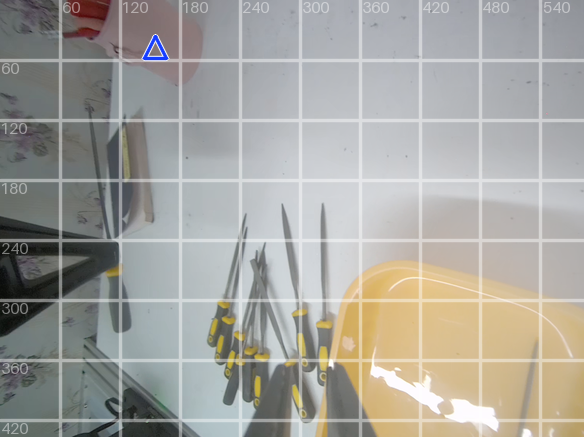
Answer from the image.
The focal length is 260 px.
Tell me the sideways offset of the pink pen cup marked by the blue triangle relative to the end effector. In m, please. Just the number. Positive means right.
-0.200
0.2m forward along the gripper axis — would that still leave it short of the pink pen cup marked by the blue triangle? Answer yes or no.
Yes.
